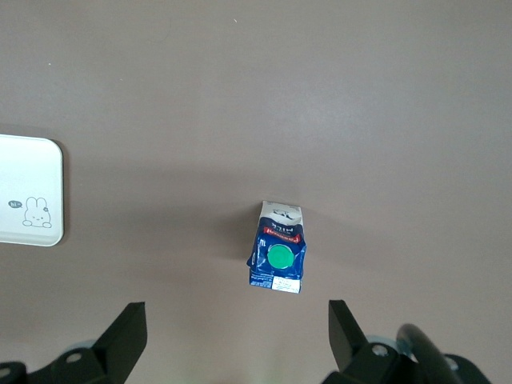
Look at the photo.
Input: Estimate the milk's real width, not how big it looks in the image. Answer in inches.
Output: ~2.8 in
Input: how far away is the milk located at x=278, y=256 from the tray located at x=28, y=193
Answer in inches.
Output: ~21.2 in
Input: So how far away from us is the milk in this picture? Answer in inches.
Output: ~16.4 in
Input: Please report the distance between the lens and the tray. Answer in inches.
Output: ~24.4 in
